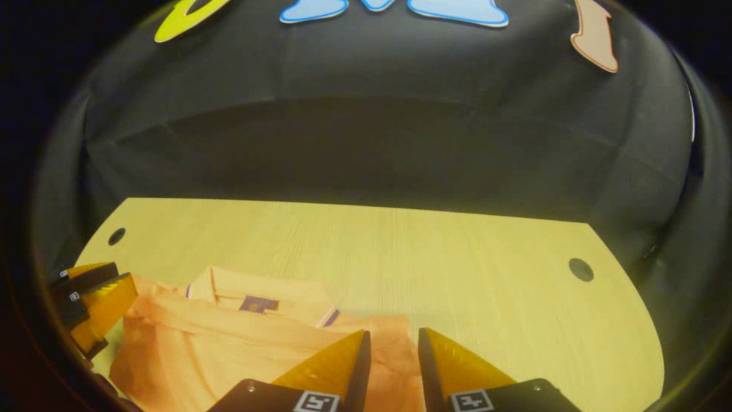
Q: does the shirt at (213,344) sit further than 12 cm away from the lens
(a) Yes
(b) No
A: a
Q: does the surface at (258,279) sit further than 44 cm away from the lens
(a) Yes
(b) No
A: b
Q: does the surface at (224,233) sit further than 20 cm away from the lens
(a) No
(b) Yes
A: b
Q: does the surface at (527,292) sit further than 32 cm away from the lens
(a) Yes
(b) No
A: b
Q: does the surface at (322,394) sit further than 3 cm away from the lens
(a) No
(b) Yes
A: b
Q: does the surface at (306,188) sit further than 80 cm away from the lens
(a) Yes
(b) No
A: b
